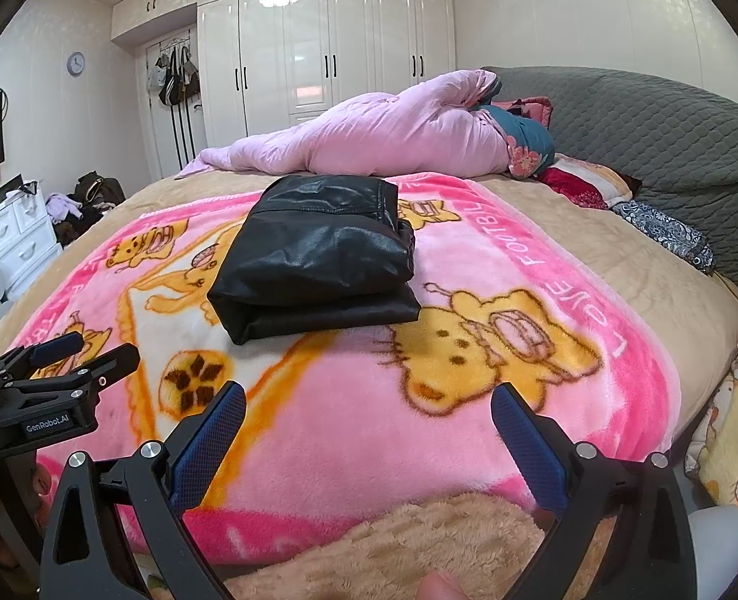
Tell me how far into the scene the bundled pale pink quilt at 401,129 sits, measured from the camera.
The depth is 79.9cm.
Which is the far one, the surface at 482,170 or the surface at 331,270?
The more distant is the surface at 482,170.
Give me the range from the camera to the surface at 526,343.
Maybe 27.6cm.
